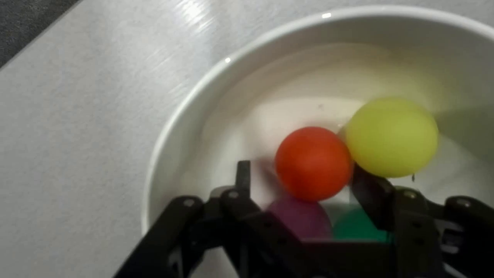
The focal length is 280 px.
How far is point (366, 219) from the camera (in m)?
0.156
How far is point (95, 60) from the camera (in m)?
0.186
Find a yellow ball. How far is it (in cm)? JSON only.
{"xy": [391, 126], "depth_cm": 13.6}
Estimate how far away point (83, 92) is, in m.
0.192
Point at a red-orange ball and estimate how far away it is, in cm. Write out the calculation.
Location: (313, 159)
Edge pixels: (278, 175), (349, 151)
Span in the image = √((349 − 278)² + (175 − 151)²) = 75 px
Physical span ≈ 3.9 cm
Depth = focal length × physical span / span in the image = 280 × 3.9 / 75 = 14.6 cm
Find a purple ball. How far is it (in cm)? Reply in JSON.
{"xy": [302, 215], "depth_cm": 15.1}
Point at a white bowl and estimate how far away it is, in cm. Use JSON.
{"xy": [350, 55], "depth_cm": 15.4}
